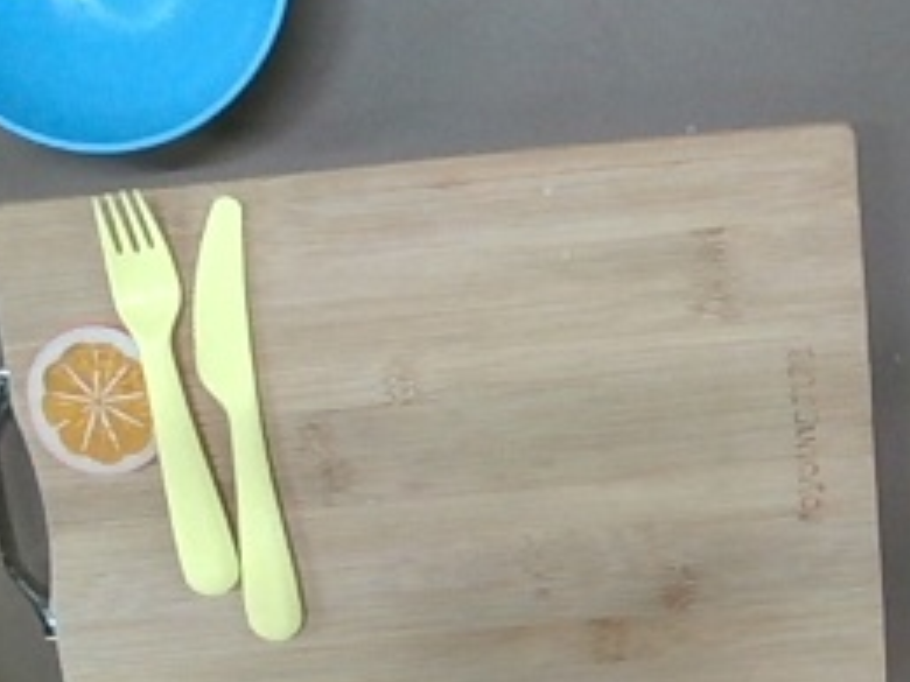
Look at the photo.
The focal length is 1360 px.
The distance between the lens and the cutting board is 0.520 m.
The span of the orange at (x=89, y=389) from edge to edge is 0.045 m.
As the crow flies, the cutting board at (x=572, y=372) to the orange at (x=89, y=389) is 0.184 m.
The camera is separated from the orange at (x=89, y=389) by 0.515 m.
